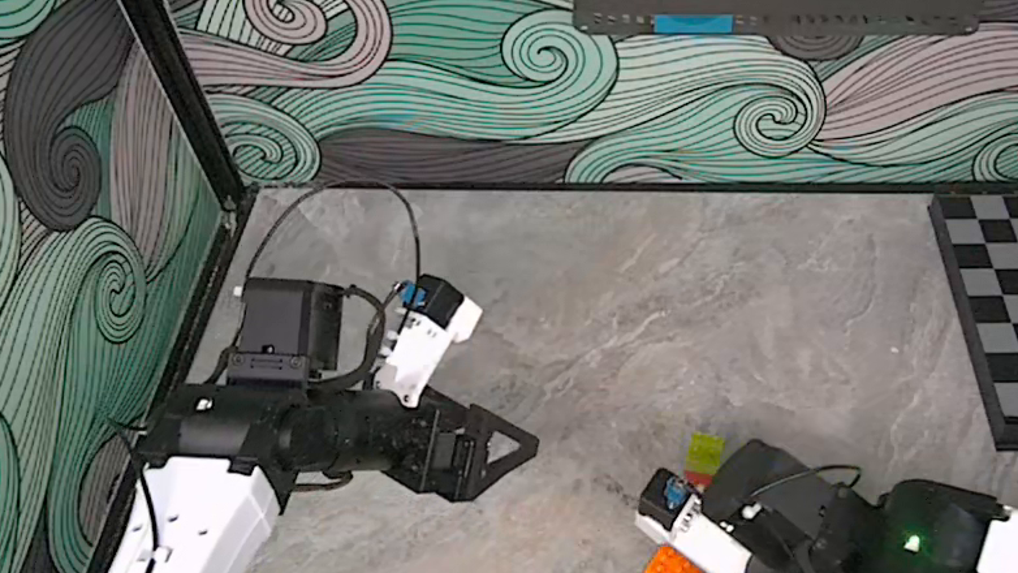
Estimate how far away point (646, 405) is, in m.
1.03
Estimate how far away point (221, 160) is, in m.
1.22
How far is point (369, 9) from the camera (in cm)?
108.8
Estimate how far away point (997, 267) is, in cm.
110.0
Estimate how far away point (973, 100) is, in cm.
118.2
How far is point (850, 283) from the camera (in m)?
1.14
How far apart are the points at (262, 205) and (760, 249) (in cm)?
64.0
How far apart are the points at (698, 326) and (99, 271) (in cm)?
64.6
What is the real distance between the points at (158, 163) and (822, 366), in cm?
80.6
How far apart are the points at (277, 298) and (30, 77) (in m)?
0.47
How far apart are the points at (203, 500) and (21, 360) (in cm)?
49.4
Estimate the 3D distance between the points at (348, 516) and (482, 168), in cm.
48.5
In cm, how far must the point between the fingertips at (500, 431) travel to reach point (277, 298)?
22.6
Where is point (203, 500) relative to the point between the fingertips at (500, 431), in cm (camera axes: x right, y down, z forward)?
-11.8, -0.9, -26.1
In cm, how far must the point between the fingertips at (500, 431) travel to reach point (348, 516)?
28.9
